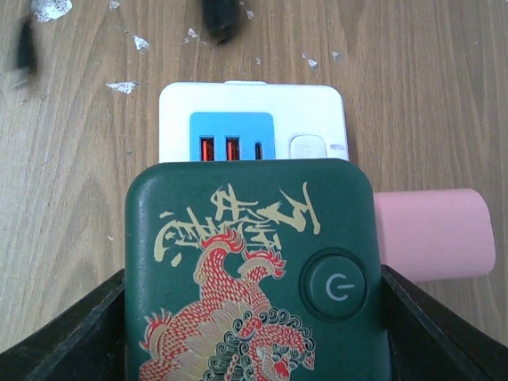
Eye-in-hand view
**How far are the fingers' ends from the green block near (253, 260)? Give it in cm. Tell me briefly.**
The distance from the fingertips to the green block near (253, 260) is 2.6 centimeters.

